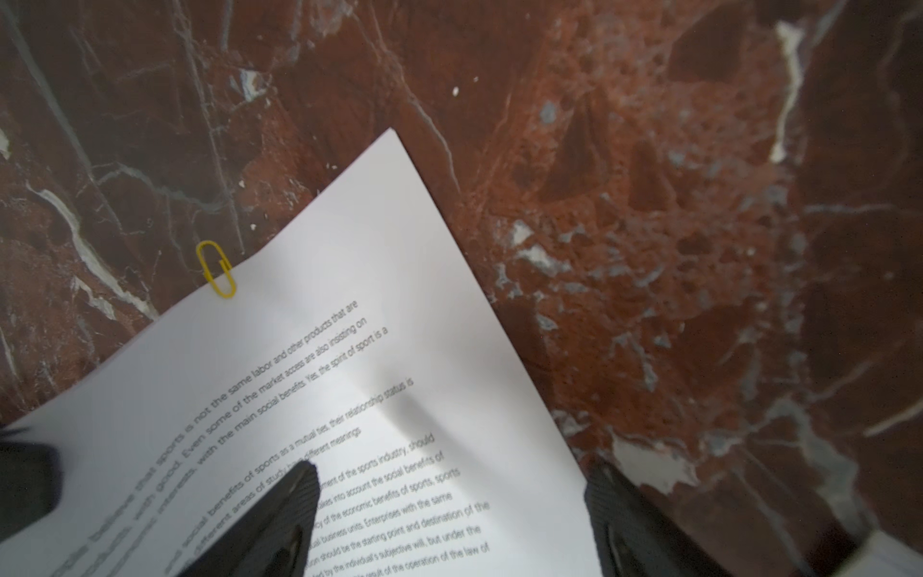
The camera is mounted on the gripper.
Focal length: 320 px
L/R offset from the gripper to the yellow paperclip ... left: 93 millimeters
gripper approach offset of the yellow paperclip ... 60 millimeters
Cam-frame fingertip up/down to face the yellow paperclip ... up
